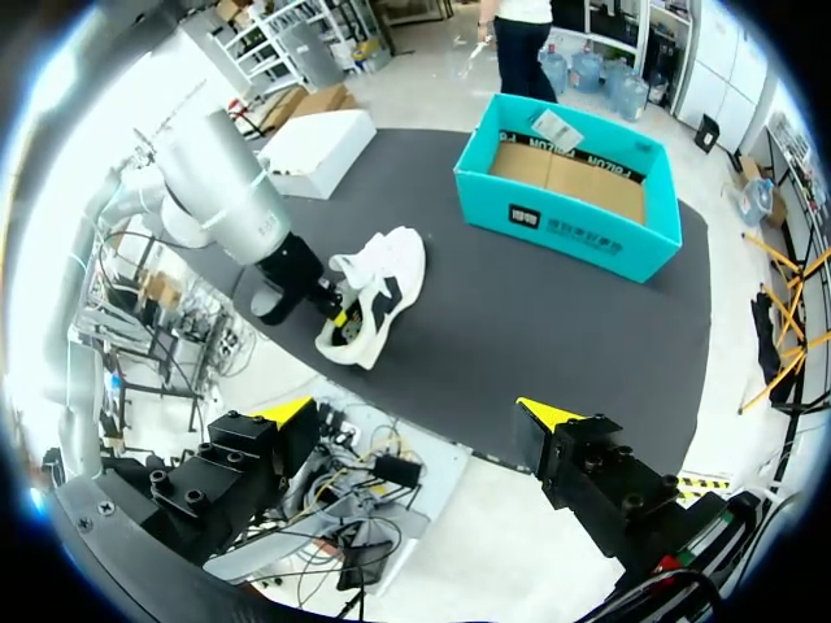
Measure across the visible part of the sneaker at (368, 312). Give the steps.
True size ~ 24.4 cm
Endpoints: (359, 365), (383, 235)
Size in the image = sqrt((383 - 359)**2 + (365 - 235)**2) = 132 px
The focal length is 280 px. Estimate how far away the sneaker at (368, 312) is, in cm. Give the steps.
Depth = focal length * true size / size in the image = 280 * 24.4 / 132 = 51.8 cm
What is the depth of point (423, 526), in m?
0.846
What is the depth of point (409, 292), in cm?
51.1
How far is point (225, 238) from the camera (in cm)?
24.5
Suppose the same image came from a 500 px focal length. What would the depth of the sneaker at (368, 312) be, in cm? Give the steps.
Depth = focal length * true size / size in the image = 500 * 24.4 / 132 = 92.4 cm
